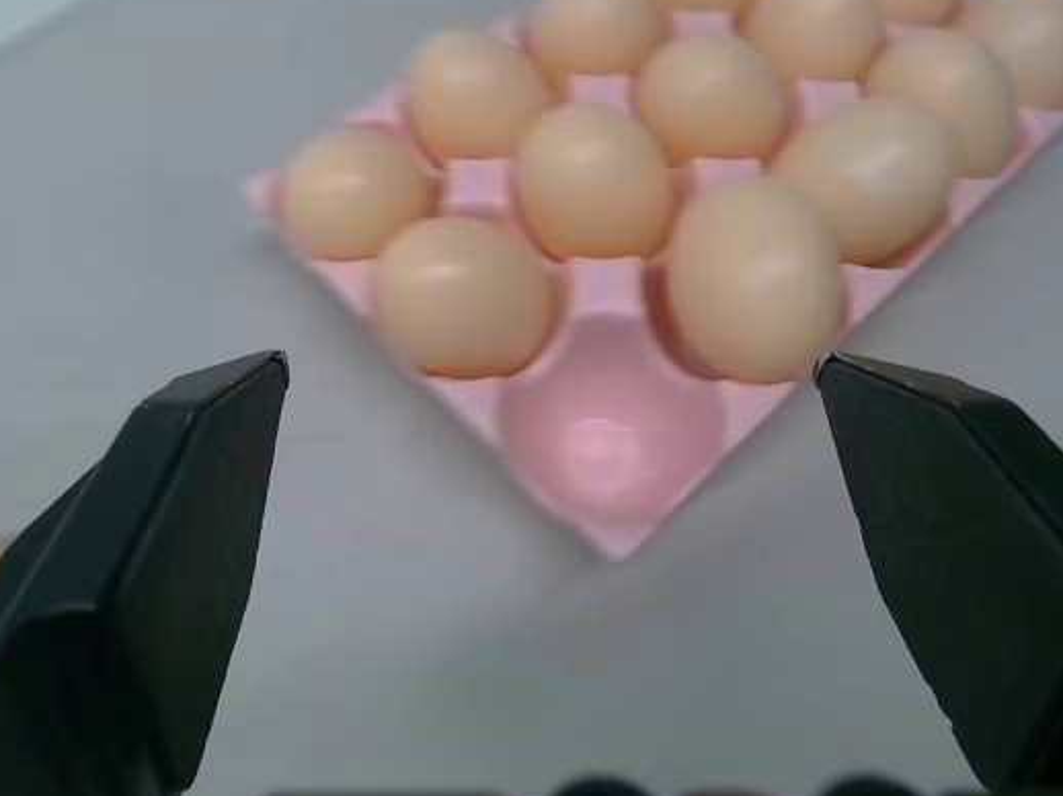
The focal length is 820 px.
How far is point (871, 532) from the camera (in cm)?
9.2
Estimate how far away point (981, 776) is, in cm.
7.1
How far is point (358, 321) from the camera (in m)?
0.225
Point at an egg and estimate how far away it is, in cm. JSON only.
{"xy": [942, 70], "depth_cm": 20.7}
